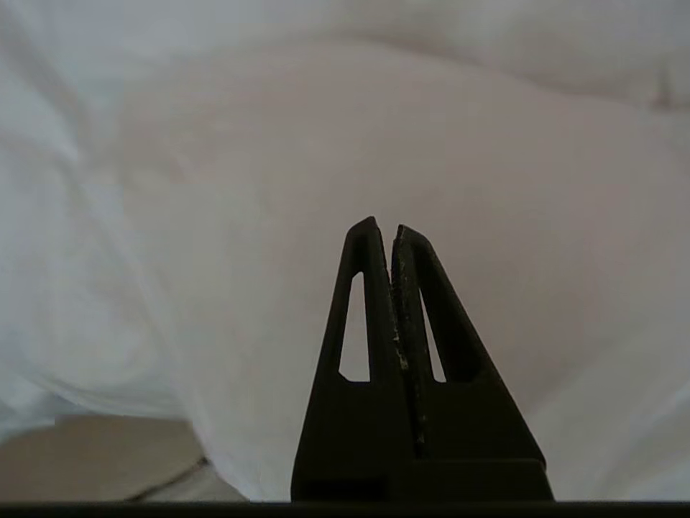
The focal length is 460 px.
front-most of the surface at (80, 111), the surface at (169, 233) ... surface at (169, 233)
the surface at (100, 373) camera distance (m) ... 0.330
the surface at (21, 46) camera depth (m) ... 0.329
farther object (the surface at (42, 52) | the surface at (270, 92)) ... surface at (42, 52)
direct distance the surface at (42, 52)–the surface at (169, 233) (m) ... 0.210
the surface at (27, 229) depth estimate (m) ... 0.333
